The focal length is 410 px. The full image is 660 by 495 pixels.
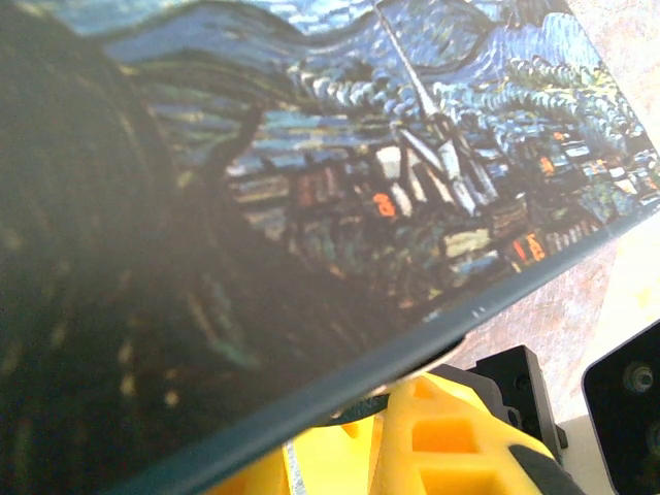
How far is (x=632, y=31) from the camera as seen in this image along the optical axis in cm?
38.7

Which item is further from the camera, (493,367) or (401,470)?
(493,367)

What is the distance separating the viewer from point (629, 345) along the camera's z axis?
0.12m

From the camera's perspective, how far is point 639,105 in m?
0.44

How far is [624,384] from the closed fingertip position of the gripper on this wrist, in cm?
9.2

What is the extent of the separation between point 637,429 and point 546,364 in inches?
13.70

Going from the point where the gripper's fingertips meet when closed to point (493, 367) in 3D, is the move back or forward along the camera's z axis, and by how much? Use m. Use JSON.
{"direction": "forward", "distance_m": 0.072}

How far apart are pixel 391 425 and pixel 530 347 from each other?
1.227 ft

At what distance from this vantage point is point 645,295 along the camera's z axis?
543mm

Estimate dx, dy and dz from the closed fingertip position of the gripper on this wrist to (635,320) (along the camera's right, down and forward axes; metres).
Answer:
(0.423, 0.063, 0.455)

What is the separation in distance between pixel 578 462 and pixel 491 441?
0.11 metres

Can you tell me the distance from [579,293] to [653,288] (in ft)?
0.60

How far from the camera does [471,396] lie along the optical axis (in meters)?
0.14

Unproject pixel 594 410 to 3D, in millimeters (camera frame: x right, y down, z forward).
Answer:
(85, 51, 126)

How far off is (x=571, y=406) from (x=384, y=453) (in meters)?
0.57

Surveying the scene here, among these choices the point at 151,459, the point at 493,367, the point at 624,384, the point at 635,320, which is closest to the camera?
the point at 151,459

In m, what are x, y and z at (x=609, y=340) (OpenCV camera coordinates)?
(0.404, 0.131, 0.569)

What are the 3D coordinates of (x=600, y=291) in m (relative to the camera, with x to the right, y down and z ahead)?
(0.338, 0.053, 0.493)

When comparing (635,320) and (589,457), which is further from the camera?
(635,320)

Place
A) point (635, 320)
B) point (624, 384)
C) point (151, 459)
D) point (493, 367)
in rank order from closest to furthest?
point (151, 459) < point (624, 384) < point (493, 367) < point (635, 320)

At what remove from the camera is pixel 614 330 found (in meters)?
0.57

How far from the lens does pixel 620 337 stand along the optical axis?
1.837 ft

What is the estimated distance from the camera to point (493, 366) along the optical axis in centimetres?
16.6

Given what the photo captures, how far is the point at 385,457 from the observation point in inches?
2.41

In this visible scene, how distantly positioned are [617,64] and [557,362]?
309 millimetres

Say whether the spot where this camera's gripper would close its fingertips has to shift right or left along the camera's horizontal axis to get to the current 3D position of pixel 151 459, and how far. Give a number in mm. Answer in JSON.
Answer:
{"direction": "left", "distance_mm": 22}

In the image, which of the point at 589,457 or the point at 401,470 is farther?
the point at 589,457
